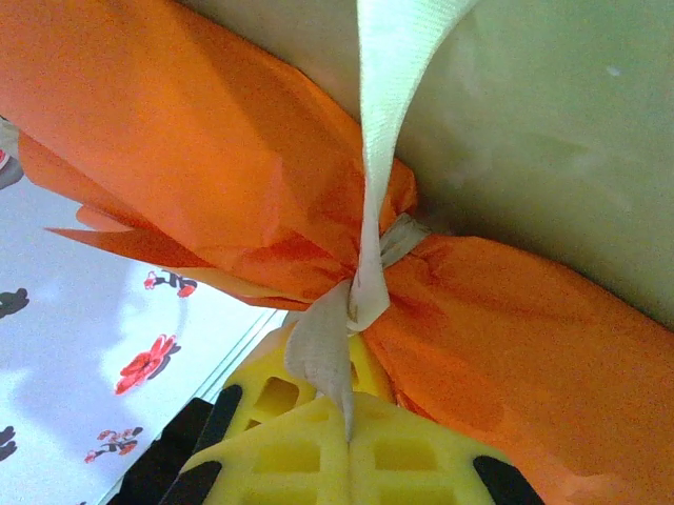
### Which way should the orange paper at <212, 167> slide to get farther from the centre of the photo, left or right?
left

### Trimming one side off the image so that the part of the orange paper at <212, 167> is cut out, which side goes, the left or right?
left

